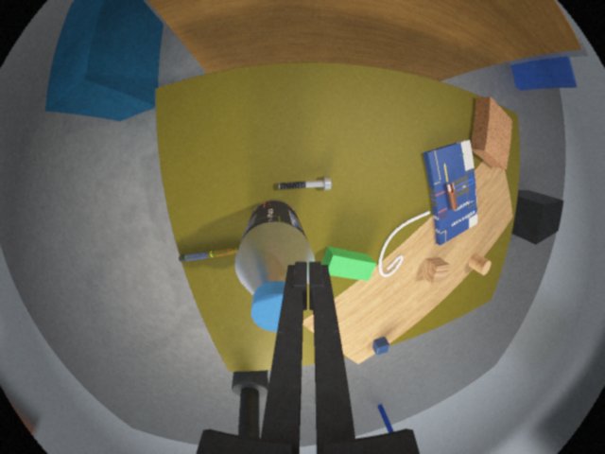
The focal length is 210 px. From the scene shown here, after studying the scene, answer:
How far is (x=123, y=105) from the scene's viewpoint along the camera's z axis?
627 mm

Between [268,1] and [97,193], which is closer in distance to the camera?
[268,1]

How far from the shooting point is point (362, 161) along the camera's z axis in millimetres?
285

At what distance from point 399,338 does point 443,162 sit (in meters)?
0.393

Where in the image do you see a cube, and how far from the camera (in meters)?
(435, 270), 0.324 meters

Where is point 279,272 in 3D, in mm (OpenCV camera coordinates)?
(-15, 29, 133)

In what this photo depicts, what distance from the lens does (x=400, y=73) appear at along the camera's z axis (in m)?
0.248

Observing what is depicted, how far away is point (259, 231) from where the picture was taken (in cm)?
16.0

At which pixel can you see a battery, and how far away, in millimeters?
(451,195), 294 millimeters

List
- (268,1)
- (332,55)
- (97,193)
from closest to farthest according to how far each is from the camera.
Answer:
(268,1) < (332,55) < (97,193)

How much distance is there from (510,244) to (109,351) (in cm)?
446.0

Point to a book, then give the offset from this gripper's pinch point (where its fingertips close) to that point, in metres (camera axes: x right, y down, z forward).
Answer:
(463, 180), offset (0.291, -0.109, 0.195)

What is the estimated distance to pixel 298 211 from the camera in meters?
0.295

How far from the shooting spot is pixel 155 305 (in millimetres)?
1176

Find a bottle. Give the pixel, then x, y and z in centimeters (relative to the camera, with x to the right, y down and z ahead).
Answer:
[270,257], at (-2.1, 2.1, 14.1)

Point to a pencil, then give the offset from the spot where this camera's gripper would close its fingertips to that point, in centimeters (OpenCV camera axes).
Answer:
(208, 254), offset (-14.0, 1.7, 18.0)

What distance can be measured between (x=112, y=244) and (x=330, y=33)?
5.202 ft

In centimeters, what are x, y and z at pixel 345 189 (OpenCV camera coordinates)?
(6.1, -5.3, 29.5)

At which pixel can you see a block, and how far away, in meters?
(349,264), 0.295 meters

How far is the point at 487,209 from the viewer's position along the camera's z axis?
348 millimetres

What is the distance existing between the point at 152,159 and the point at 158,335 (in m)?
1.315

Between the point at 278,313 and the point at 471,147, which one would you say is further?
the point at 471,147

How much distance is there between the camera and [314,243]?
313 mm
